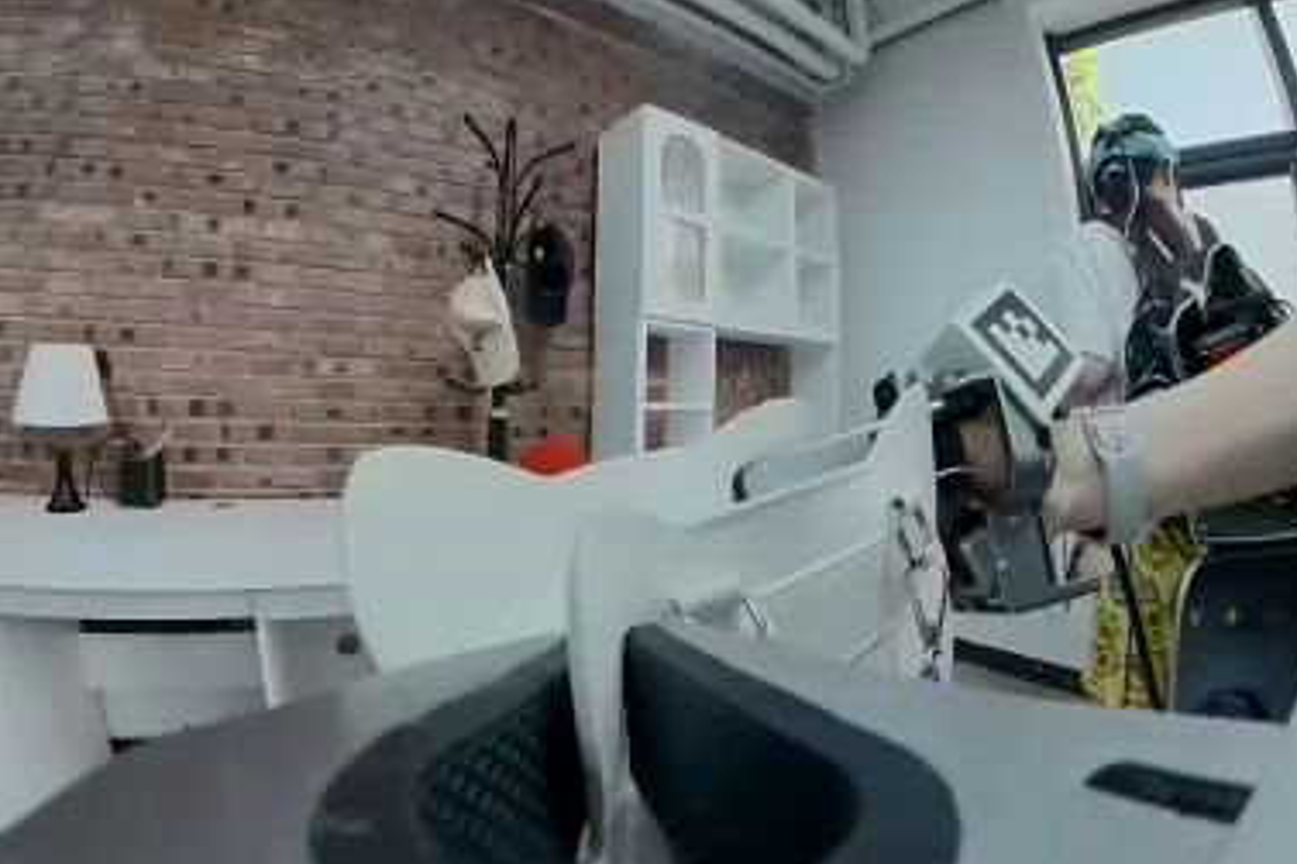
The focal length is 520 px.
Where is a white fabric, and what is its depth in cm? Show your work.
Position in the image: (483, 332)
Edges: (468, 275), (495, 382)
Size in the image = sqrt((495 - 468)^2 + (382 - 275)^2) = 110 px
Real size: about 26.5 cm
Depth = focal length * real size / size in the image = 520 * 26.5 / 110 = 125.3 cm
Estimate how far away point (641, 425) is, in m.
1.459
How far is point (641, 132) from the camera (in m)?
1.466
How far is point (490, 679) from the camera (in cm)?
8.1
